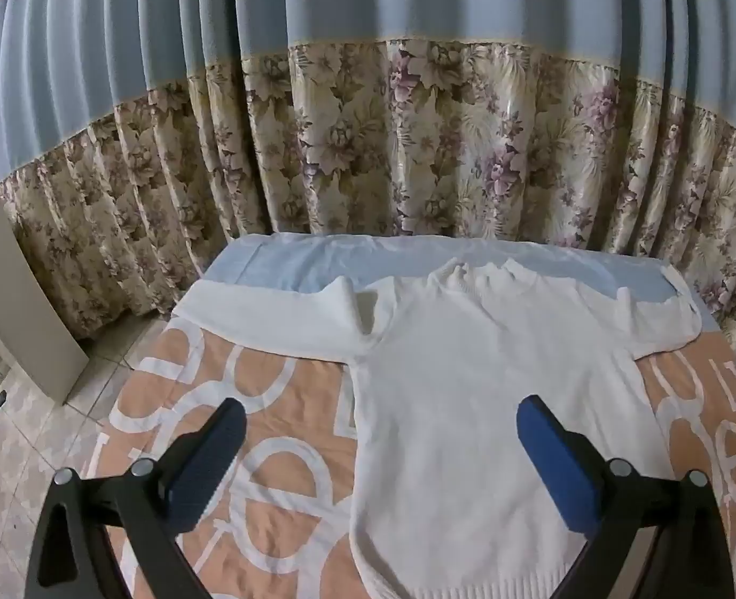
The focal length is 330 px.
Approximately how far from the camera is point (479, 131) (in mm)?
649

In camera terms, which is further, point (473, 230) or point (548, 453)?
point (473, 230)

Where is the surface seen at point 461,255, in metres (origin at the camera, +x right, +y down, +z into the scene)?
(0.170, -0.080, 0.576)

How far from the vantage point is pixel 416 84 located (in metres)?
0.582

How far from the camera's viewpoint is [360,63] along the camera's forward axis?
624 mm

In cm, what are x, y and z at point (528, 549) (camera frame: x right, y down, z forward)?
(14.3, 22.7, 20.7)

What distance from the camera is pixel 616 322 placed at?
0.405m

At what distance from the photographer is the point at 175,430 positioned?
0.329 metres

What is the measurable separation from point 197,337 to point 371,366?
274mm

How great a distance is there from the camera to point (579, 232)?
0.666 meters

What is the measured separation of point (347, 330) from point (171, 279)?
36.52 inches

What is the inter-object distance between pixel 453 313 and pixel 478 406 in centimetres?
15.6

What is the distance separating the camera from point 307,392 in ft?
1.235

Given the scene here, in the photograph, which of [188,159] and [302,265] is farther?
[188,159]

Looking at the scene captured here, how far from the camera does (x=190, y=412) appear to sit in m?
0.351

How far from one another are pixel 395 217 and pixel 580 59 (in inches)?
24.43

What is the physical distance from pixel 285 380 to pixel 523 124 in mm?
645

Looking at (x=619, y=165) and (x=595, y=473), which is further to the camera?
(x=619, y=165)

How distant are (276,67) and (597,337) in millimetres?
850

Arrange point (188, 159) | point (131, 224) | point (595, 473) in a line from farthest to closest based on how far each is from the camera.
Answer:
point (131, 224) → point (188, 159) → point (595, 473)

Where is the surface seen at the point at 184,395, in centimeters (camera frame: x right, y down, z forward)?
(-24.3, 12.5, 37.0)

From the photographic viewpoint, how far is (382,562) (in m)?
0.219

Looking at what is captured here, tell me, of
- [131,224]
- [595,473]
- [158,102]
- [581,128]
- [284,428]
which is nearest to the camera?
[595,473]
